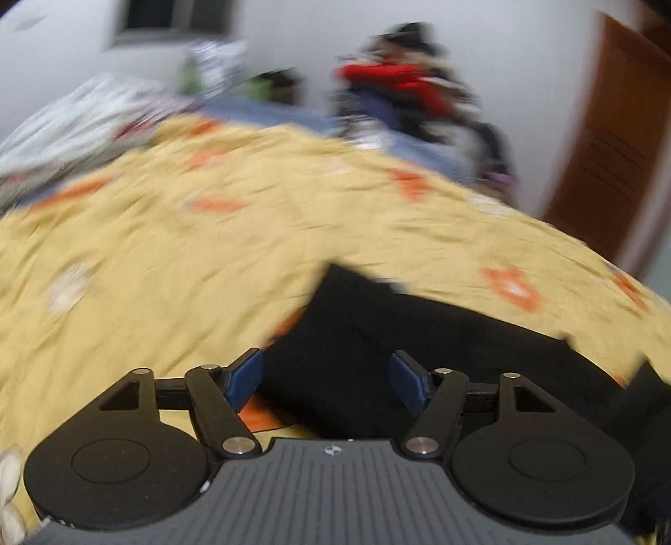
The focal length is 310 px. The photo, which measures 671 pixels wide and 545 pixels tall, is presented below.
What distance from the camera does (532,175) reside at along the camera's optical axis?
2019 millimetres

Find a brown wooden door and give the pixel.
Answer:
[607,146]

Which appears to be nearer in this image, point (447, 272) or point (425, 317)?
point (425, 317)

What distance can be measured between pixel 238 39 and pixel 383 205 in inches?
89.55

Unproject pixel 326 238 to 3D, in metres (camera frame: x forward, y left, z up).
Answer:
(0.395, 0.006, 0.054)

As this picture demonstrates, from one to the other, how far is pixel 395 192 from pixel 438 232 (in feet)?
0.467

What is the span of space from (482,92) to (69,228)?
256.9 cm

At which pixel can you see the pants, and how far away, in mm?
(419,335), 270 mm

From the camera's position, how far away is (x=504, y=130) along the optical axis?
6.411 ft

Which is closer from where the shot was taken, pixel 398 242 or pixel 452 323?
pixel 452 323

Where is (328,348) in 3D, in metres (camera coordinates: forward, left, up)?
(0.239, 0.003, -0.051)

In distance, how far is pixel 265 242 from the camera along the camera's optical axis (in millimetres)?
367

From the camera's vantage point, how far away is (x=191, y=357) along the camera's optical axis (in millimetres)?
227

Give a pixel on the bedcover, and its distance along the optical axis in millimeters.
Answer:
[209,251], 334 millimeters

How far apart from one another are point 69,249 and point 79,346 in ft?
0.521

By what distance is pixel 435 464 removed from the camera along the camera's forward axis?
55 millimetres

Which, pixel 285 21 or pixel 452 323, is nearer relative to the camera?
pixel 452 323

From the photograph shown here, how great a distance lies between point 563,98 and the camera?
1.583m

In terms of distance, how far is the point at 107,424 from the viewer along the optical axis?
56 millimetres

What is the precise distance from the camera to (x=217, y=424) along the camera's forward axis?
6.7cm
